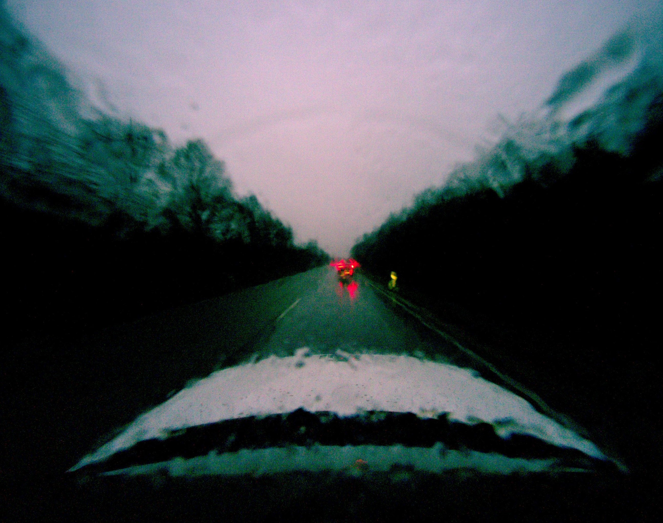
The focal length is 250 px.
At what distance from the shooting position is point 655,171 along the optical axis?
9.36 metres

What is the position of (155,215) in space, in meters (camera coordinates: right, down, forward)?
(-11.33, -2.73, 15.55)

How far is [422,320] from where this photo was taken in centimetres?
642

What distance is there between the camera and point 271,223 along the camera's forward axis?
40.4 meters

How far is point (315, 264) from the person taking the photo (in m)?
64.8

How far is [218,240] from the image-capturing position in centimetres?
2176

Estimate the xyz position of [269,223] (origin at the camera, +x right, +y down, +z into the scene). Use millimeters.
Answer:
(-10761, -5808, 40232)

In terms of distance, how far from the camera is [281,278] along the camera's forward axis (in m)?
23.6

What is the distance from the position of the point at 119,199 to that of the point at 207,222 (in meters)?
7.28

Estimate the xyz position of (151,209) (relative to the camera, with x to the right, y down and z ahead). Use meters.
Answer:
(-10.94, -2.97, 14.68)

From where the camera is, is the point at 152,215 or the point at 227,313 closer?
the point at 227,313

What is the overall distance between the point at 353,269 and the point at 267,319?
17.3 metres

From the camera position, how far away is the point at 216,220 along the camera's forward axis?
2256 cm

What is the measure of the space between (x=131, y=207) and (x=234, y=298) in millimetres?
11364

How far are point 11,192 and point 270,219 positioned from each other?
3198 centimetres

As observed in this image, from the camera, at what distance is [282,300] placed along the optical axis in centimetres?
1000

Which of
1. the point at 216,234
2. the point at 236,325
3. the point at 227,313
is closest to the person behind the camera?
the point at 236,325

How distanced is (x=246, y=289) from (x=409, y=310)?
34.1 ft

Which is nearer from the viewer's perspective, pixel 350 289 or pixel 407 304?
pixel 407 304

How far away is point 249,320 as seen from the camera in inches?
258

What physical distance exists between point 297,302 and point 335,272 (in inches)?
559

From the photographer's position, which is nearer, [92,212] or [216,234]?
[92,212]

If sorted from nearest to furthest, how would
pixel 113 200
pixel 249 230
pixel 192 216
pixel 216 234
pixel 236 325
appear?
pixel 236 325
pixel 113 200
pixel 216 234
pixel 192 216
pixel 249 230
